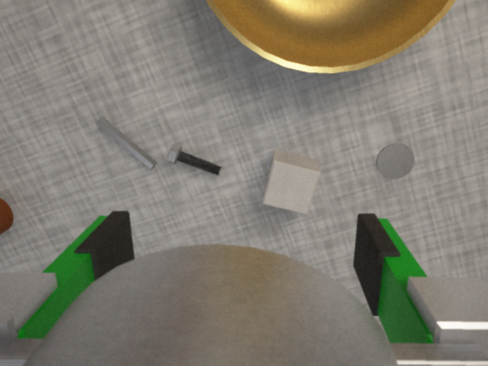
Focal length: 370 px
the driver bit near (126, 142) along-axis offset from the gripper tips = 10.6 cm
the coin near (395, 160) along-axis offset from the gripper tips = 10.2 cm
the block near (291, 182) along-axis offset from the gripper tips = 7.7 cm
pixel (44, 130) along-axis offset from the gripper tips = 11.6 cm
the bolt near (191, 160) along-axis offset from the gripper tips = 10.2 cm
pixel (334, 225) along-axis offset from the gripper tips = 10.5 cm
